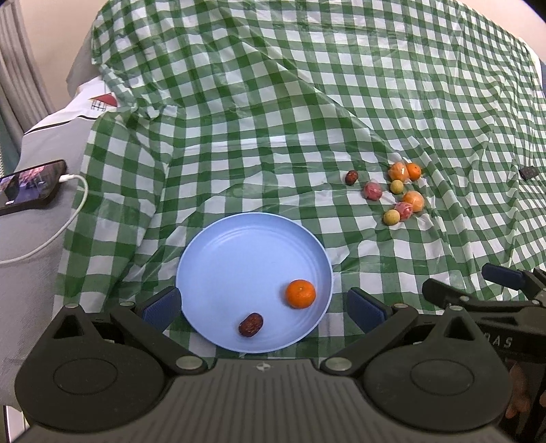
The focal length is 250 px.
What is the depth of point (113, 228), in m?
0.30
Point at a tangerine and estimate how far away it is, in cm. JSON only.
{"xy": [300, 292], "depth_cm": 29.2}
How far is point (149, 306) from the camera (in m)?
0.10
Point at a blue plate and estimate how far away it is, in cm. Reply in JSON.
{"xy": [238, 266], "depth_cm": 33.7}
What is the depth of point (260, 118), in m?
0.51
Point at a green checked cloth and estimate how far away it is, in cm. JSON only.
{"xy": [253, 105], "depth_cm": 50.1}
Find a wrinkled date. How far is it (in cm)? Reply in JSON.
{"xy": [253, 323], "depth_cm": 27.5}
